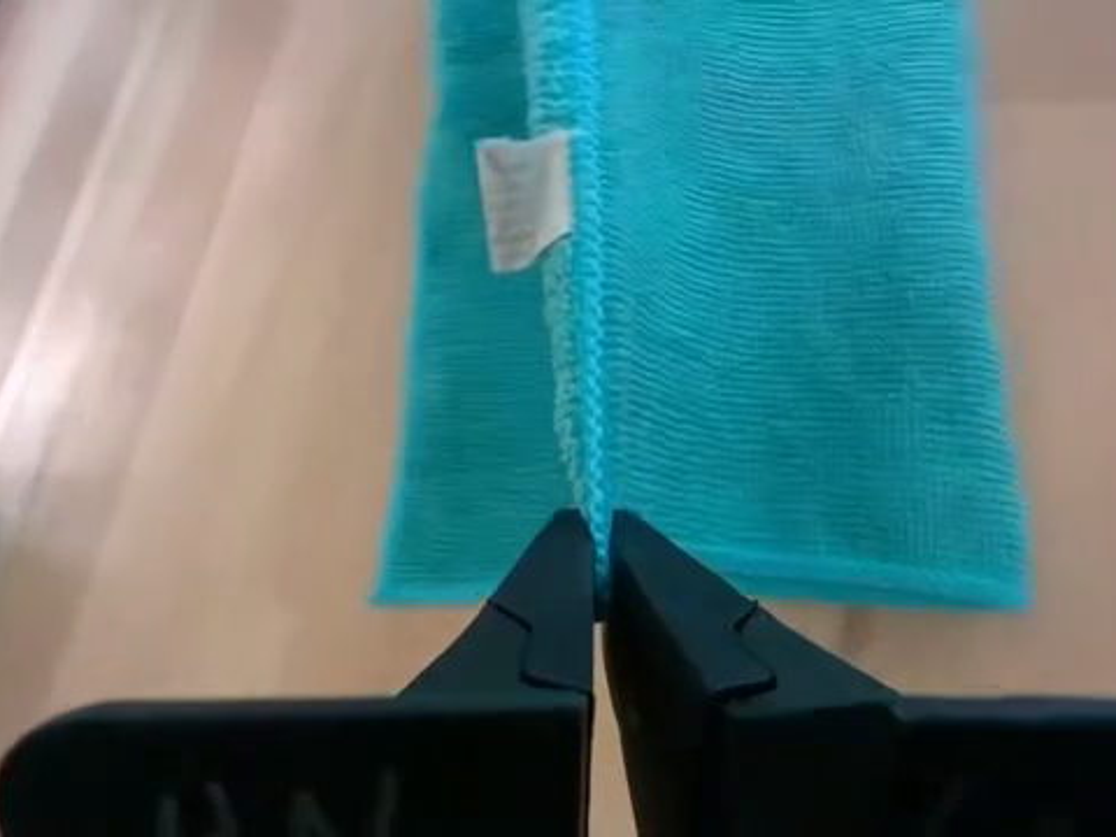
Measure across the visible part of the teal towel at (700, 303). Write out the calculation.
Real size ≈ 14.6 cm
Edge pixels: (415, 303), (989, 303)
Size in the image = 989 - 415 = 574 px
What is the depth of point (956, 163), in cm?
17.1
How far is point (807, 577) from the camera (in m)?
0.16
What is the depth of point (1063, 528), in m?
0.14
